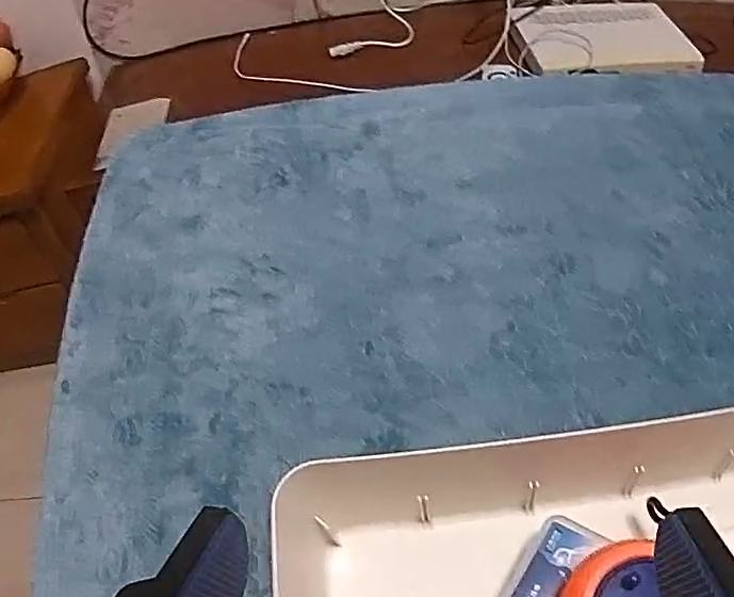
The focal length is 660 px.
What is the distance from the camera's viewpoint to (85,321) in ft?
1.549

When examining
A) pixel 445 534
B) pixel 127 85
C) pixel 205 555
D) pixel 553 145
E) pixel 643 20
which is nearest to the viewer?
pixel 205 555

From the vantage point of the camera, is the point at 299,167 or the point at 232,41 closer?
the point at 299,167

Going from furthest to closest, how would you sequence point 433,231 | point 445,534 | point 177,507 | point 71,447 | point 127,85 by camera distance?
point 127,85 > point 433,231 > point 71,447 > point 177,507 > point 445,534

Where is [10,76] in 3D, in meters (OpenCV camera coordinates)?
(-0.649, -0.404, 1.007)

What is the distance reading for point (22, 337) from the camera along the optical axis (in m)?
1.182

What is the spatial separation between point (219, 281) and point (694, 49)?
0.999 m

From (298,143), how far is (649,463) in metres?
0.390

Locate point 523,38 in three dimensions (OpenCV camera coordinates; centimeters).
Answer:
(26.7, -46.6, 108.0)

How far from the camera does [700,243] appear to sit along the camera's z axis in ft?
1.464

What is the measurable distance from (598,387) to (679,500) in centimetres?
8.9

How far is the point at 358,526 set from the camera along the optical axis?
349 mm

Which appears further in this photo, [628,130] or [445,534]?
[628,130]

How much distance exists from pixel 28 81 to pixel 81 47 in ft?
0.418

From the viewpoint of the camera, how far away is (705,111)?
53.7 cm

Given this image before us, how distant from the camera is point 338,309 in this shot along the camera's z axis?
0.448m

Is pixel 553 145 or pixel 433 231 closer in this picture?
pixel 433 231

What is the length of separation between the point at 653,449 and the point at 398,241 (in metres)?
0.244

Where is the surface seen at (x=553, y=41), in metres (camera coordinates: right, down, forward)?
(0.318, -0.462, 1.067)

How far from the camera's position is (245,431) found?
0.401 meters

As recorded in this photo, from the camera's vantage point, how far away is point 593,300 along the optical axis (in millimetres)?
428

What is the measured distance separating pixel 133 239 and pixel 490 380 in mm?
310

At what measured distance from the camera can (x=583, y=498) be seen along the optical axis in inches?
13.39
